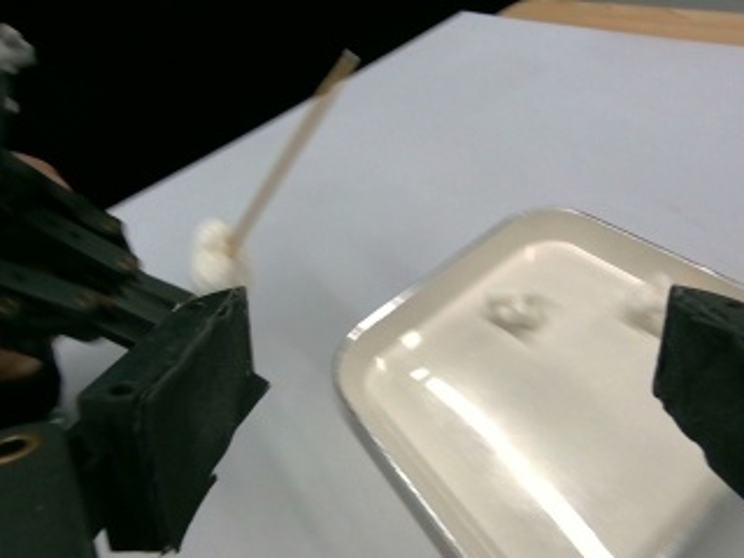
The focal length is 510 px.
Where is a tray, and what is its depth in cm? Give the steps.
Pixel: (531, 447)
Edges: (398, 297), (726, 492)
Apparent span = √((726 - 398)² + (492 - 297)²) = 382 px
True span ≈ 15.1 cm
Depth = focal length × true span / apparent span = 510 × 15.1 / 382 = 20.2 cm
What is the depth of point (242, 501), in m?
0.217
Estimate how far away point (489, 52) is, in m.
0.482
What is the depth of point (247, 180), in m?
0.434
